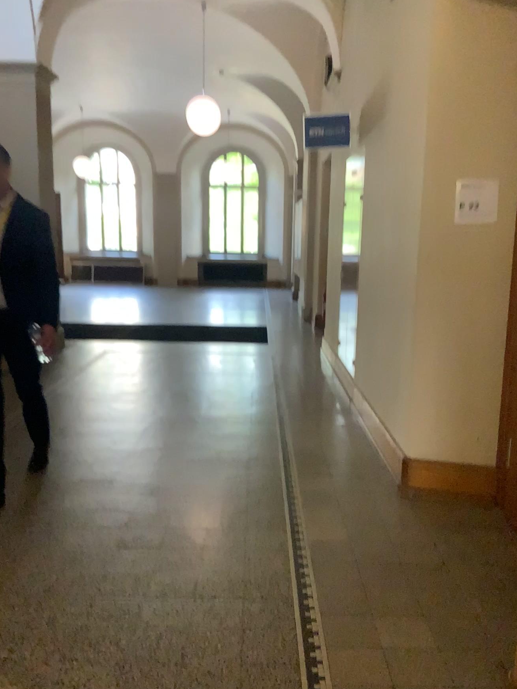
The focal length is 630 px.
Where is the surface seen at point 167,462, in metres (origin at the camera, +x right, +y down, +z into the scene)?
(-0.58, 0.75, 4.04)

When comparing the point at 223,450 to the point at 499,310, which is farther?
the point at 223,450

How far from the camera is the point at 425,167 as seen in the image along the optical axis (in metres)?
3.39

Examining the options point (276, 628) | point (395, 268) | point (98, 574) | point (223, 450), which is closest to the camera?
point (276, 628)

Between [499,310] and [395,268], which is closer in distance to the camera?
[499,310]

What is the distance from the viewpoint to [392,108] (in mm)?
3987

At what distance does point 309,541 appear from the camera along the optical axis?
9.91ft

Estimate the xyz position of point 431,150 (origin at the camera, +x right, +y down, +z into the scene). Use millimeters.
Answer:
(913, -1027, 3354)

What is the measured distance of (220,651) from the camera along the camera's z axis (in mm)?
2212

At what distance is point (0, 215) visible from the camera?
3.35 m

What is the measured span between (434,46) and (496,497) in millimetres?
2407

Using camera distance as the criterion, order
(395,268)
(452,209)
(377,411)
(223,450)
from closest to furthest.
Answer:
(452,209) → (395,268) → (223,450) → (377,411)

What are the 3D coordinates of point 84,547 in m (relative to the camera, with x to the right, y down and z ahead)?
(-0.81, 0.94, 2.93)

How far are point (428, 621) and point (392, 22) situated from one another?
11.5 ft

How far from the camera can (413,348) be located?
3597 millimetres

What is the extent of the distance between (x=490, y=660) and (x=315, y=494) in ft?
4.91

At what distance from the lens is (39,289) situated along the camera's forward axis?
3.37m

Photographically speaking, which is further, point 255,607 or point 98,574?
point 98,574

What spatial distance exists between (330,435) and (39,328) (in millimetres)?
2233

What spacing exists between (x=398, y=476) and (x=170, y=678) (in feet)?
6.44

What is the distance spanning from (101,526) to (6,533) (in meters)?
0.45

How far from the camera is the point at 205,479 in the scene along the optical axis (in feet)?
12.4

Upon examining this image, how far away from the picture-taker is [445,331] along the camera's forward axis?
3462 mm
